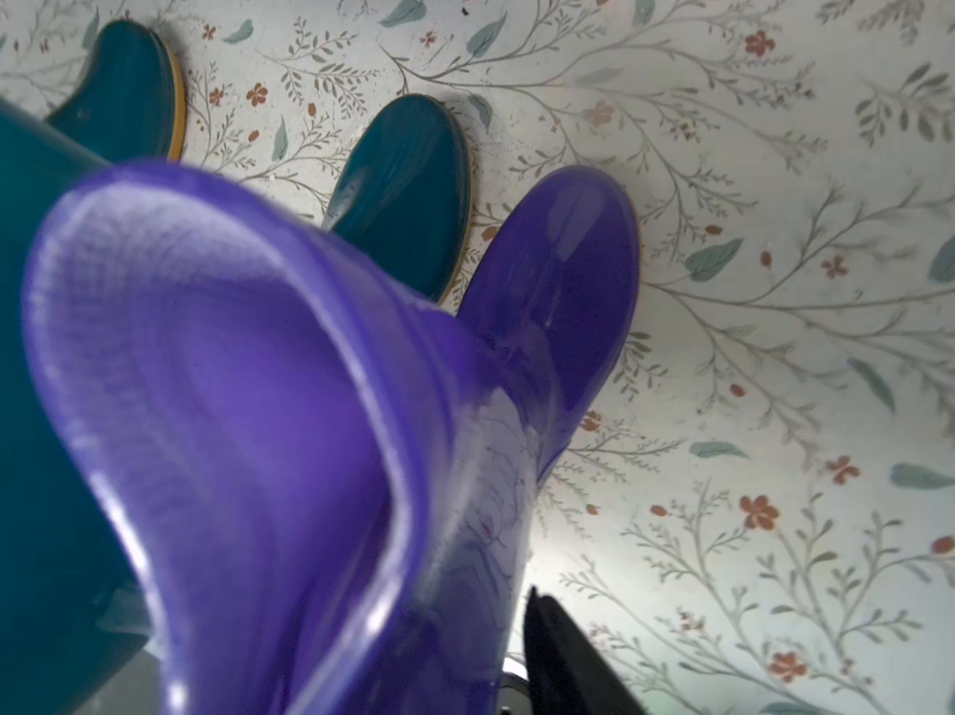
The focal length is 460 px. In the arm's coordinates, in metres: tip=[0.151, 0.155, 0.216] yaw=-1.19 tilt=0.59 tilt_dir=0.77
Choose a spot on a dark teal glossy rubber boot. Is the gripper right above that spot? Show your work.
Dark teal glossy rubber boot: at (401, 199)
Going straight down, the gripper lands at: (493, 470)
Offset right in the picture ≈ -0.045 m
Offset up in the picture ≈ 0.147 m
Picture right, in the arm's axes = (cos(yaw), sin(yaw)) = (cos(-1.19), sin(-1.19)) = (0.372, -0.928)
Picture up, in the arm's axes = (-sin(yaw), cos(yaw)) = (0.928, 0.372)
Move = offset right · picture right + offset up · picture up = -0.045 · (0.372, -0.928) + 0.147 · (0.928, 0.372) = (0.120, 0.096) m
New position = tip + move = (0.151, 0.155) + (0.120, 0.096) = (0.271, 0.251) m
Distance to move = √(0.120² + 0.096²) = 0.154 m
Lined up (within 0.02 m)? 0.154 ≥ 0.02, so no
